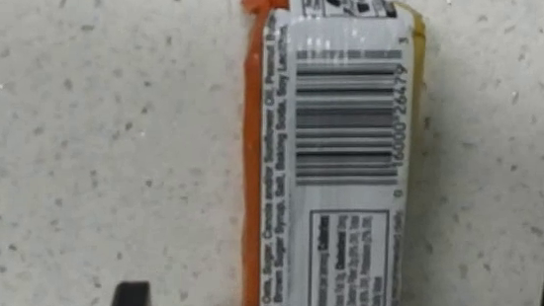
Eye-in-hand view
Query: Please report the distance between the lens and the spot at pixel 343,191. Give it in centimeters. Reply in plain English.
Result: I'd estimate 17.5 cm.
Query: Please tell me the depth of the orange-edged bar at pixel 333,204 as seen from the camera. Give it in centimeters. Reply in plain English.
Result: Estimated at 17.5 cm.
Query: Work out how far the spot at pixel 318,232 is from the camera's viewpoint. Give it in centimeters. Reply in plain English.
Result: Roughly 17.6 cm.
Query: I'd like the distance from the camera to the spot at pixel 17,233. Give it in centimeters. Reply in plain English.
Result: 19.4 cm, roughly.
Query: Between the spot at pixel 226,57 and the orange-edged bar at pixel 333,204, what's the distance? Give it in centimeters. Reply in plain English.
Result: Just about 5.0 cm.
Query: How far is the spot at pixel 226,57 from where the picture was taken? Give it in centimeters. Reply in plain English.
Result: Looks like 19.5 cm.
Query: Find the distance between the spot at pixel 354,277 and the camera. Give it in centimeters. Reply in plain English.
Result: Looks like 17.7 cm.
